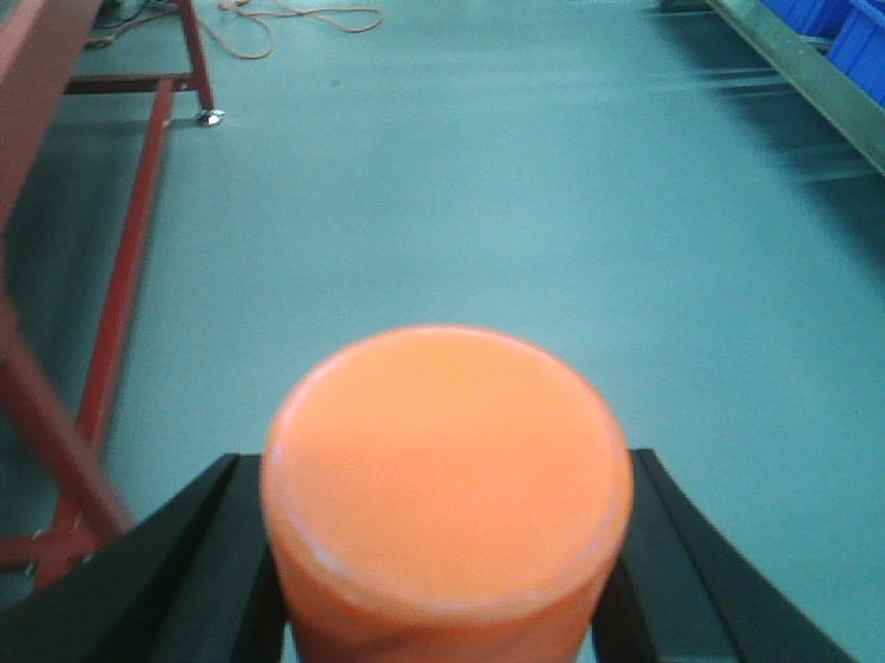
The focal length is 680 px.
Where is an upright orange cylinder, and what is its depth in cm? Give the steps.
Position in the image: (447, 455)
Endpoints: (262, 493), (632, 493)
Apparent size = 632 - 262 = 370 px
Actual size ≈ 5.2 cm
Depth = focal length × actual size / apparent size = 680 × 5.2 / 370 = 9.6 cm
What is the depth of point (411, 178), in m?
1.88
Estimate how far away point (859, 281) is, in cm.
166.1
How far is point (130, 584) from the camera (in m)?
0.09
